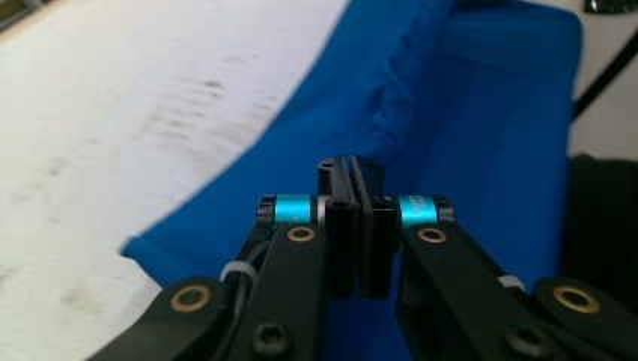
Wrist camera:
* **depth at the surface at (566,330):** 0.05m
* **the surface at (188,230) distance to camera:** 0.18m
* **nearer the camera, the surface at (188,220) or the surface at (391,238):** the surface at (391,238)
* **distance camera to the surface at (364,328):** 0.12m
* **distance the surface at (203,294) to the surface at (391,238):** 0.05m
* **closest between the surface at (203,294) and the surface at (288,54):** the surface at (203,294)
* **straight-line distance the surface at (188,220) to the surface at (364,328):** 0.12m
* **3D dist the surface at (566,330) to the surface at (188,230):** 0.17m
